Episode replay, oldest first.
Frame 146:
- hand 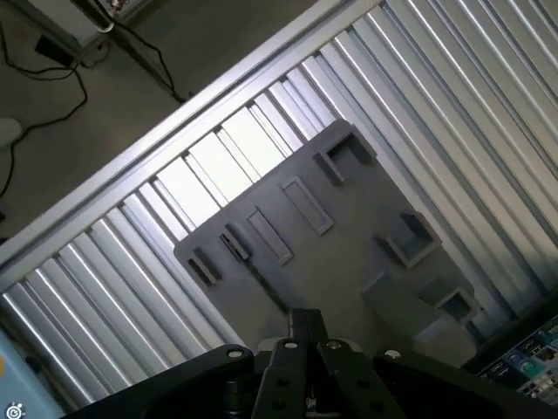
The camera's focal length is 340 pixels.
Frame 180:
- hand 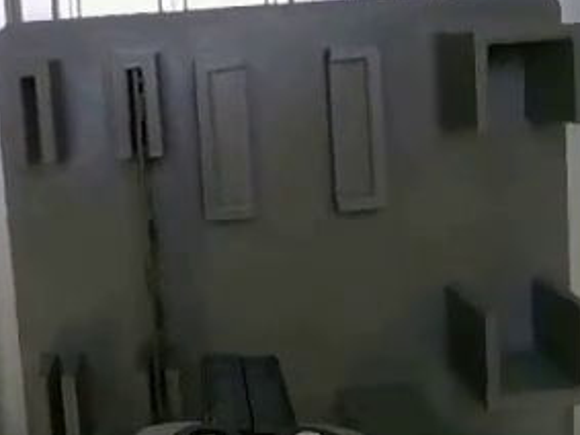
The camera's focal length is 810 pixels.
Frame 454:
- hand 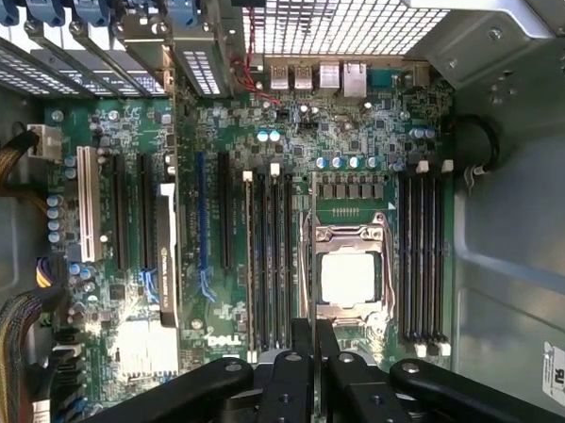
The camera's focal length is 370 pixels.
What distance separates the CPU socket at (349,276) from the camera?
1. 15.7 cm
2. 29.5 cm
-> 2
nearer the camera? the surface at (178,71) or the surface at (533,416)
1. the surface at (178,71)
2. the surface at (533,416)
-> 2
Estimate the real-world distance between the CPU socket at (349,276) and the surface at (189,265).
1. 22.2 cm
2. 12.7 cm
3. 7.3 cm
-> 2
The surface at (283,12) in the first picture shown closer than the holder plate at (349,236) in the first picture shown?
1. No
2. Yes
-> 1
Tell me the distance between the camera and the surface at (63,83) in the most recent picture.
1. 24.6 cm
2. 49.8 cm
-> 1
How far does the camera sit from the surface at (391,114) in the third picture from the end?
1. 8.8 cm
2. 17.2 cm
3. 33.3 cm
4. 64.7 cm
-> 3
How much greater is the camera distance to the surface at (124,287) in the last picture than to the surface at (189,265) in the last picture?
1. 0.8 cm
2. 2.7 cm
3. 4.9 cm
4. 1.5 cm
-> 3
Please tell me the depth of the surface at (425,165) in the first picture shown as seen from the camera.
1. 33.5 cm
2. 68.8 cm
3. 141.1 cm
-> 1
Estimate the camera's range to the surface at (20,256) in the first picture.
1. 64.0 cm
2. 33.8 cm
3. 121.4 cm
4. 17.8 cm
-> 2
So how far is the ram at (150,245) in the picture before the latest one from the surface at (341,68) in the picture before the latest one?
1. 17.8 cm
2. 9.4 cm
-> 2
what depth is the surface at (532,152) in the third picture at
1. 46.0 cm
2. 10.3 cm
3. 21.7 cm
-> 3
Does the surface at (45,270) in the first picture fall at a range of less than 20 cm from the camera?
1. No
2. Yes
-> 1
